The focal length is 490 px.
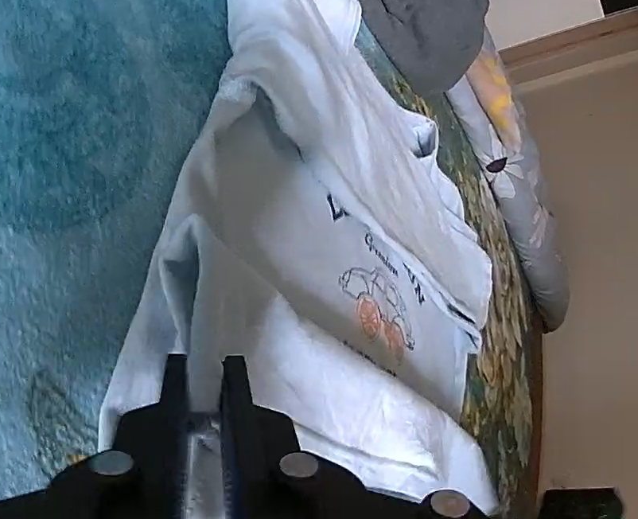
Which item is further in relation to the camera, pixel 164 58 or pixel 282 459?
pixel 164 58

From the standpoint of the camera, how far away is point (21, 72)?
11.5 cm

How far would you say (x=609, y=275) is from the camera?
210.1cm

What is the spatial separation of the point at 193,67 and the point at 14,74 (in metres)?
0.09

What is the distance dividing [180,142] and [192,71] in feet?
0.13

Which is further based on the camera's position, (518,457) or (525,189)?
(525,189)

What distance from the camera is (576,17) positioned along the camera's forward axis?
1.57m

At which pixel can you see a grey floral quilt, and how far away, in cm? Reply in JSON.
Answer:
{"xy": [522, 194], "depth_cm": 81.6}

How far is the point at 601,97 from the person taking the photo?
2.76 metres

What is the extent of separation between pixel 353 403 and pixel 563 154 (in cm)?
301.2

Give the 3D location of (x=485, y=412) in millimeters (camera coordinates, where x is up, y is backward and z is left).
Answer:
(-166, -503, -191)

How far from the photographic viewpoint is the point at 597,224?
7.555 feet

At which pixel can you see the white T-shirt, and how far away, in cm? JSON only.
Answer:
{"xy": [322, 236], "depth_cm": 24.2}

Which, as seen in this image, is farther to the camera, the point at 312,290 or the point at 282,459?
the point at 312,290

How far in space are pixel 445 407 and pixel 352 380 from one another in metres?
0.19

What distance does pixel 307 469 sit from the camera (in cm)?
8.1

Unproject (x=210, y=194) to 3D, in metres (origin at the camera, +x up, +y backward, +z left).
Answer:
(0.023, -0.172, 0.039)

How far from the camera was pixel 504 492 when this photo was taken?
0.58m

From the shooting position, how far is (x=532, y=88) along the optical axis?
317.5 centimetres
